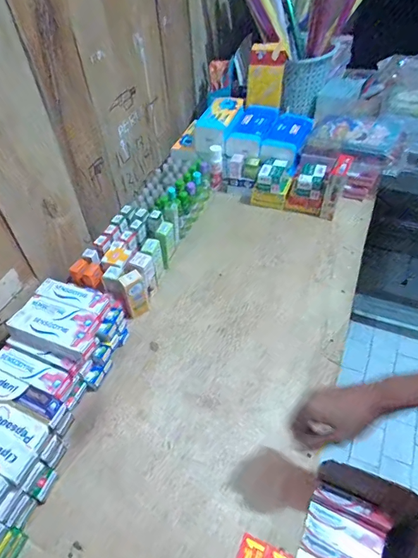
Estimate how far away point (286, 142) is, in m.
1.09
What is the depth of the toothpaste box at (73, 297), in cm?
82.3
